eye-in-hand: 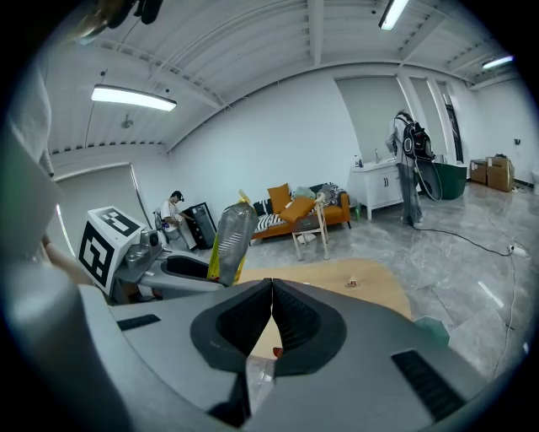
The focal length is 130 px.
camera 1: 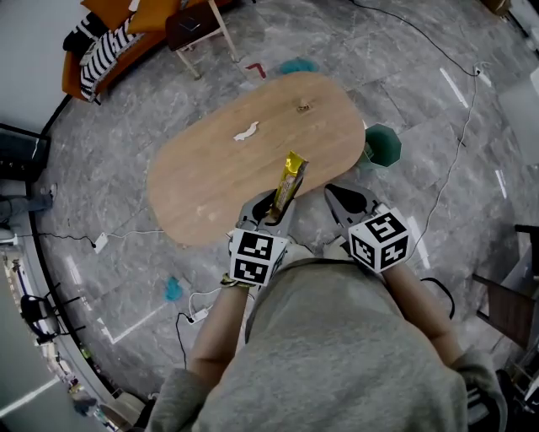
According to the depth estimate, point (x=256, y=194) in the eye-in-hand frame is 2.50 meters from the camera.
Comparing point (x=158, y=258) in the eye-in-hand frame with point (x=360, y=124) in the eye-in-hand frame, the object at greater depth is point (x=360, y=124) in the eye-in-hand frame.
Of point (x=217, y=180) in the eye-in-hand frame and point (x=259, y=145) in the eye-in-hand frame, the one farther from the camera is point (x=217, y=180) in the eye-in-hand frame.
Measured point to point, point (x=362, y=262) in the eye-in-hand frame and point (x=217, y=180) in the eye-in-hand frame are 2.82 meters apart.
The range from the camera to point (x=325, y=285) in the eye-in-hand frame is 0.53 meters.
